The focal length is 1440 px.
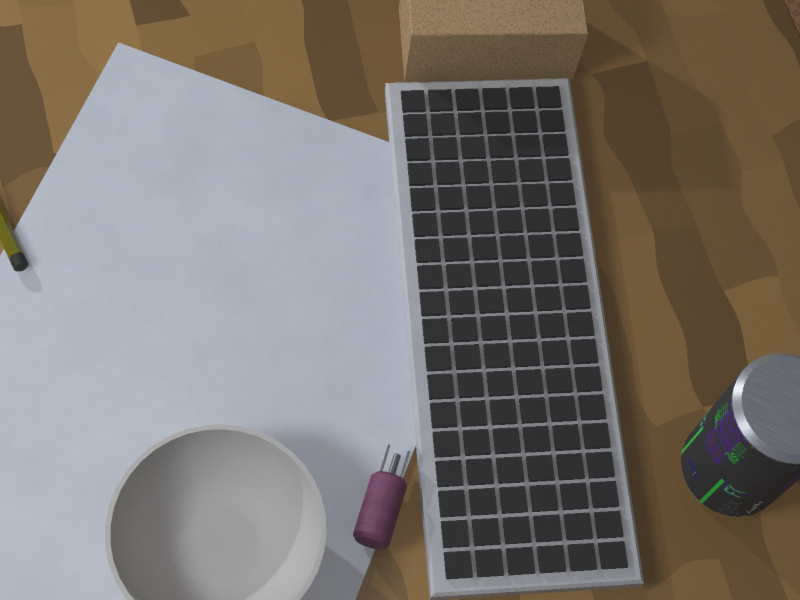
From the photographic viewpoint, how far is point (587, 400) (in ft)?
2.985

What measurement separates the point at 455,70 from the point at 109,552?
0.410 meters

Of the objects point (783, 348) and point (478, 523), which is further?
point (783, 348)

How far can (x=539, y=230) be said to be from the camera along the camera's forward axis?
0.956 metres

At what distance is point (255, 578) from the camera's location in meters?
0.859

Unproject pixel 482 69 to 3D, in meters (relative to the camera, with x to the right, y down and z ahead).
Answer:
(0.058, -0.161, 1.003)

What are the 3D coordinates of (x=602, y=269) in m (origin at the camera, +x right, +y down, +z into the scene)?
(0.136, -0.021, 0.967)

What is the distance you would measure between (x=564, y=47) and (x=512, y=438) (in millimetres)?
277

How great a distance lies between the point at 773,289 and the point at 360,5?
0.354 m

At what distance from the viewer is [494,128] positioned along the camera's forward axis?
98.4 centimetres

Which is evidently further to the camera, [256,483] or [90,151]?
[90,151]

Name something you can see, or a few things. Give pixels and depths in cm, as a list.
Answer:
- can (748, 440): 79.9 cm
- box (491, 39): 96.9 cm

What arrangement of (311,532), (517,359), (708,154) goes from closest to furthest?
(311,532) < (517,359) < (708,154)

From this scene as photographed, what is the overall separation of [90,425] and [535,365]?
28.2cm

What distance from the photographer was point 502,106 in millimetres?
992

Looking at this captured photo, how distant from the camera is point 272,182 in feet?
3.186

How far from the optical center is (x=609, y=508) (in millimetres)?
886

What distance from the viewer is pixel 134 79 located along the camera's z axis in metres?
0.995
